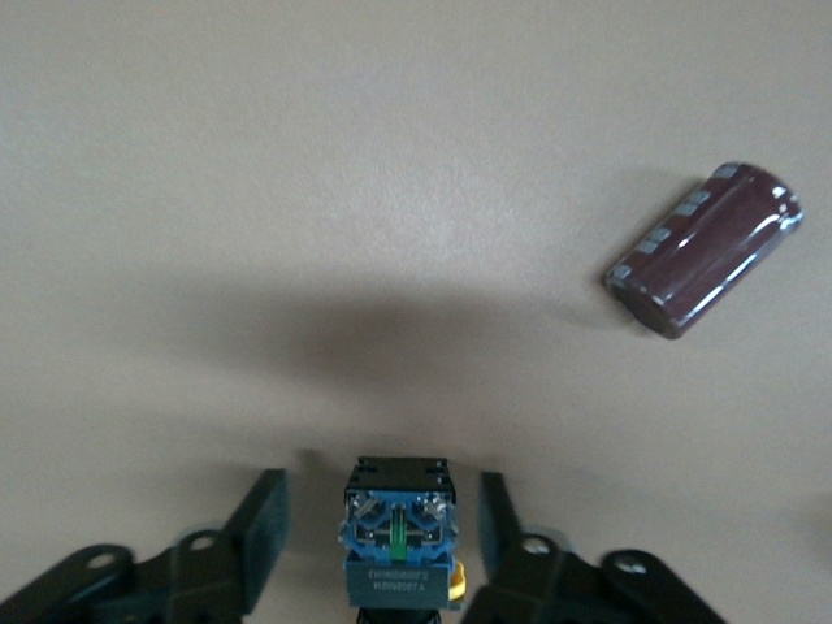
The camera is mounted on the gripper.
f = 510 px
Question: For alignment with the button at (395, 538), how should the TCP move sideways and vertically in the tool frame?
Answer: Right 0.1 in, down 0.3 in.

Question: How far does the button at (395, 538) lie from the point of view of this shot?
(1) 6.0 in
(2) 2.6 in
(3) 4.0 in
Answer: 1

